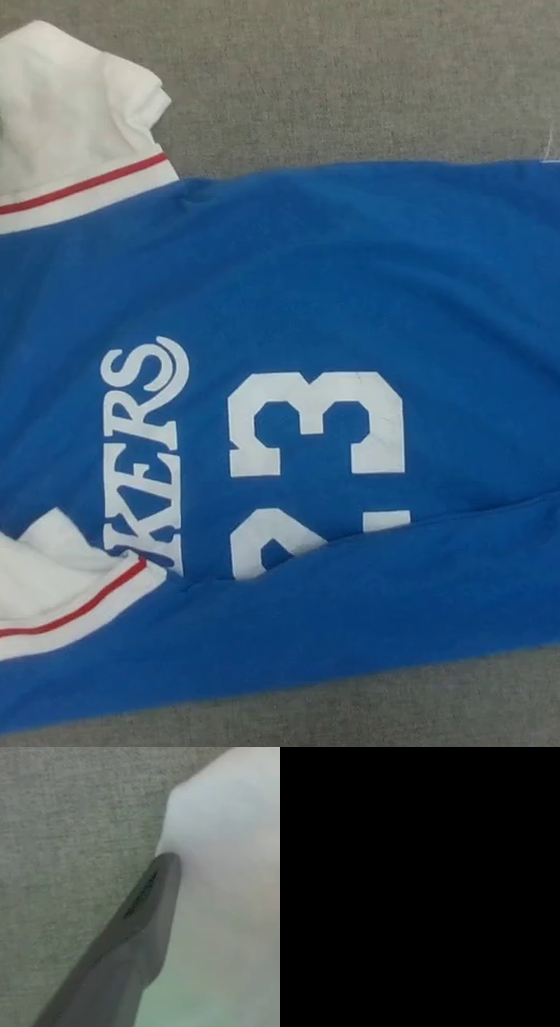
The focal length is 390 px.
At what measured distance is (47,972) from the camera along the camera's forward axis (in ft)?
0.342

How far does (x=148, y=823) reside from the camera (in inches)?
3.56

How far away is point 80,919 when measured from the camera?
0.321 ft

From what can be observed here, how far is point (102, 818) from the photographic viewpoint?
0.296ft

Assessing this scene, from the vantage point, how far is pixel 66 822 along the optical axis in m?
0.093

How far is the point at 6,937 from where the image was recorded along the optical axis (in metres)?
0.105

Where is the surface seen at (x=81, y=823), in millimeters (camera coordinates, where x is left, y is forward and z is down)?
(13, 92, -14)

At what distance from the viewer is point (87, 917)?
0.097m

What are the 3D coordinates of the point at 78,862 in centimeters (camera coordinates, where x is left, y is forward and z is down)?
(1.3, 9.4, -0.6)

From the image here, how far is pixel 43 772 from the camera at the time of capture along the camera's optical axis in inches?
3.60

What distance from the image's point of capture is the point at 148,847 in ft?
0.303
